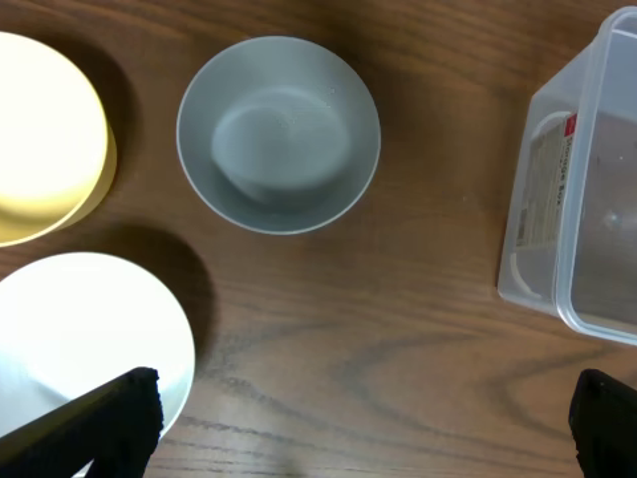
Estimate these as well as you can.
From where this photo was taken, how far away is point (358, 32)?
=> 31.4 centimeters
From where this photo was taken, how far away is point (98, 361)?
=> 28.8 centimeters
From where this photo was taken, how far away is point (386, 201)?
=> 30.7 centimeters
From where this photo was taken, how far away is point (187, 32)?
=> 30.7 centimeters
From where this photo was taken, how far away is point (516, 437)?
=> 30.1 centimeters
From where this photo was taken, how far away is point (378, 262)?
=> 30.4 centimeters
